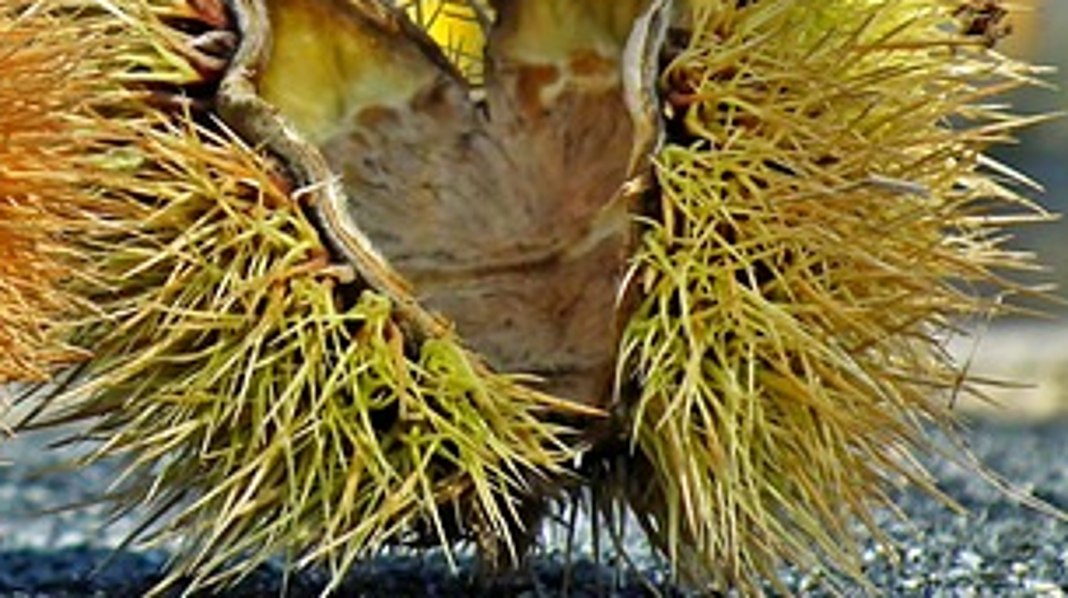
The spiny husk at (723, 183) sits 291 millimeters from the camera.
